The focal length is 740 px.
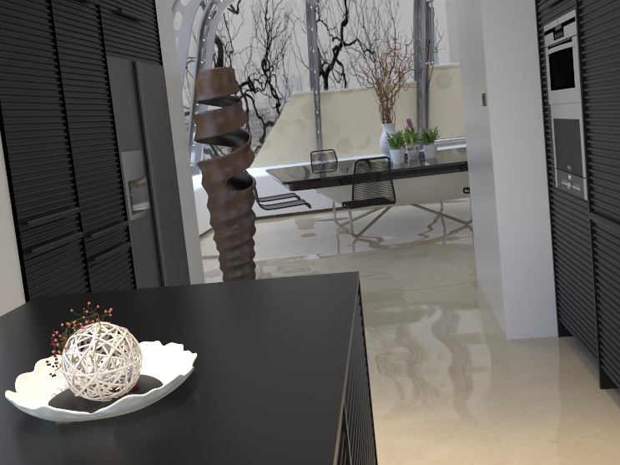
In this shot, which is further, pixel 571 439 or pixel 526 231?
pixel 526 231

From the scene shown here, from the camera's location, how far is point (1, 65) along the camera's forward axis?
300 cm

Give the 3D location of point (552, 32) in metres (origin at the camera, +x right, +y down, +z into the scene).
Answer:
(1.15, -0.95, 3.53)

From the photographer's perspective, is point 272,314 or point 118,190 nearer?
point 272,314

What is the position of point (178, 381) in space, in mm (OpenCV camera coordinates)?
(-225, 255, 1265)

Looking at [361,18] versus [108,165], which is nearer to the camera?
[108,165]

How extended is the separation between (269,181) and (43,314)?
27.9 ft

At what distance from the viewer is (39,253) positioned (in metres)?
3.15

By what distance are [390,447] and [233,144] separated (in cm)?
391

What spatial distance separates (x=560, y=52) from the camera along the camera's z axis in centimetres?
343

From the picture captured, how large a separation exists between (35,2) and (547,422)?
289 centimetres

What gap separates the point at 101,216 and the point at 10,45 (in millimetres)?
1094

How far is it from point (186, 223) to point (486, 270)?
2.14 metres

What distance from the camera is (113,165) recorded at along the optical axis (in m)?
4.10

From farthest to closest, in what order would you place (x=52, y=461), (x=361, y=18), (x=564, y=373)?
(x=361, y=18), (x=564, y=373), (x=52, y=461)

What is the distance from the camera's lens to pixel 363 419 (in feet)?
5.98

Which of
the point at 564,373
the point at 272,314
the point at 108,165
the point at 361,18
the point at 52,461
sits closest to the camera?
the point at 52,461

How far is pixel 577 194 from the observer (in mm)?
3399

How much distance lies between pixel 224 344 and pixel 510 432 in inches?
71.3

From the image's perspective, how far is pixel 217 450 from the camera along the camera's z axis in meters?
1.06

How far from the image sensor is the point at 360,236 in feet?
26.9

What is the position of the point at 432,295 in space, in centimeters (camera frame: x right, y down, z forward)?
(86, 45, 528)

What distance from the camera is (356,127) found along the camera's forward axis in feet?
35.9
